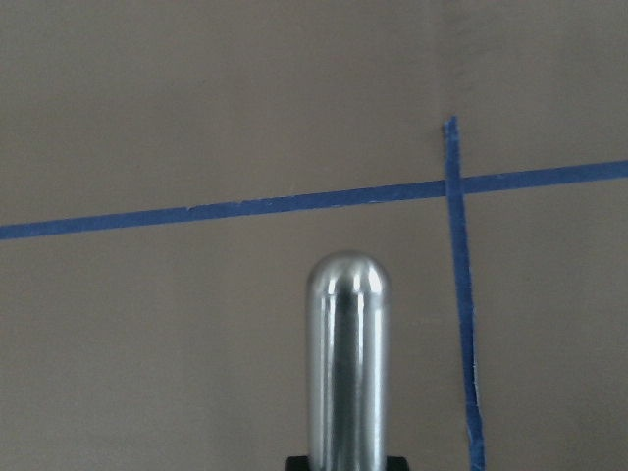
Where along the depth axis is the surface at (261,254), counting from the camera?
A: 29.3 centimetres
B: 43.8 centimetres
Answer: A
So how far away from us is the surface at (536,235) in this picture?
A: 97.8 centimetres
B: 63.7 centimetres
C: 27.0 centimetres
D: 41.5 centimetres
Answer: C
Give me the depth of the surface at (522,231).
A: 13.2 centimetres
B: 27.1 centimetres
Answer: B
